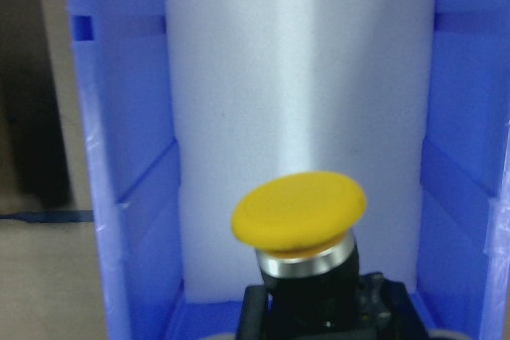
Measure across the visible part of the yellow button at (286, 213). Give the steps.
Actual size ≈ 4.4 cm
Edge pixels: (232, 223), (365, 200)
Size in the image = √((365 - 232)² + (223 - 200)²) = 135 px
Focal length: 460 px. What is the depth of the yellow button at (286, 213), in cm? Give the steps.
Depth = focal length × actual size / size in the image = 460 × 4.4 / 135 = 15.0 cm
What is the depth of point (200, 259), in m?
0.339
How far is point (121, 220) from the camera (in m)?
0.221
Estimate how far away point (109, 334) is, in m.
0.234
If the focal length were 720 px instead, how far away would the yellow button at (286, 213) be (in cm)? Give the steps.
Depth = focal length × actual size / size in the image = 720 × 4.4 / 135 = 23.5 cm
